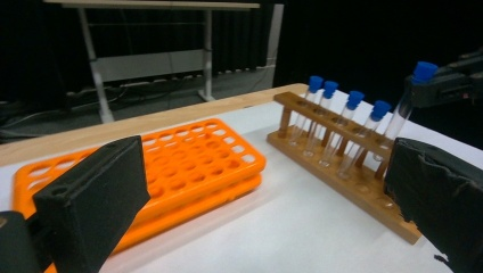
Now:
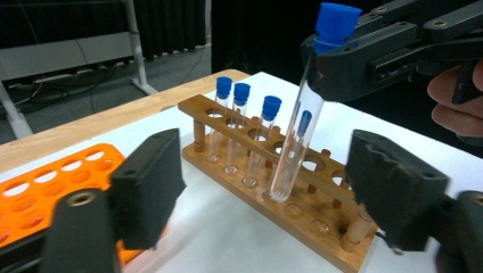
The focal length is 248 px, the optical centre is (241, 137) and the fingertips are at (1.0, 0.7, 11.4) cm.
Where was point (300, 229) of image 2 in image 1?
[368, 201]
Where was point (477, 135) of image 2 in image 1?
out of view
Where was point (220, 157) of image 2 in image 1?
[299, 144]
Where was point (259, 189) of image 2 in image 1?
[332, 169]
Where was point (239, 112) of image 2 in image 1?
[325, 104]
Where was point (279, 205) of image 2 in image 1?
[350, 183]
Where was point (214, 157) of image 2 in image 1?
[294, 143]
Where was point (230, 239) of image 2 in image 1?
[307, 201]
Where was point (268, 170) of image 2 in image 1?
[340, 158]
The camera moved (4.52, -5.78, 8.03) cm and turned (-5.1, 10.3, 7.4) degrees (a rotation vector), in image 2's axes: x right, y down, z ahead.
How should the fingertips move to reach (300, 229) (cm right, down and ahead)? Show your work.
Same point in image 1: (368, 201)
Lens distortion: small
With the camera's turn undone = (368, 201) rotated by (5.1, -10.3, -7.4) degrees = (320, 162)
Shift in y = 162 - 229 = -67 px
Pixels from centre = 162 - 137 = 25 px
Depth = (focal length × move down - pixels from centre × move ahead) / shift = (248 × (-5.78) - 25 × 8.03) / (-67) = (-1433.44 - 200.75) / (-67) = -1634.19 / (-67) = 24.4 cm
Right of the camera = (x - centre x) × depth / focal length = (300 - 241) × 24.4 / 248 = 5.8 cm
Down from the camera = (y - centre y) × depth / focal length = (229 - 137) × 24.4 / 248 = 9.1 cm
From the fingertips = (right, down, depth) - fingertips = (5.8, 9.1, 24.4) - (1.0, 0.7, 11.4) = (4.8, 8.4, 13.0) cm
Between the fingers? no
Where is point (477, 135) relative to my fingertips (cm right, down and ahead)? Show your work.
Same point in image 1: out of view, so can't triangulate
Estimated depth ≈ 15.1 cm
Right of the camera = (x - centre x) × depth / focal length = (477 - 241) × 15.1 / 248 = 14.4 cm
Down from the camera = (y - centre y) × depth / focal length = (135 - 137) × 15.1 / 248 = -0.1 cm
From the fingertips = (right, down, depth) - fingertips = (14.4, -0.1, 15.1) - (1.0, 0.7, 11.4) = (13.4, -0.8, 3.7) cm
Between the fingers? no
